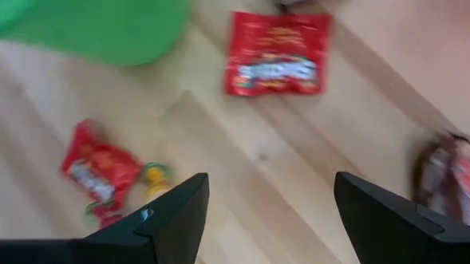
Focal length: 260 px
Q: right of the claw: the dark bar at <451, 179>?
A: yes
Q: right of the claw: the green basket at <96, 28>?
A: no
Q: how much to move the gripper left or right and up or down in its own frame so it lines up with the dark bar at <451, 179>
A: 12 cm right, 3 cm down
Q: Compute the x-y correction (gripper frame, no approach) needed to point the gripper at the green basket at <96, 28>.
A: 11 cm left, 7 cm up
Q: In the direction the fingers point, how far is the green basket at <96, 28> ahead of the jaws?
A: approximately 7 cm
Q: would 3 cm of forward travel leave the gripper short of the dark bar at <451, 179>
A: yes
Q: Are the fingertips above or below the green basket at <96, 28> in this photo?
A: below
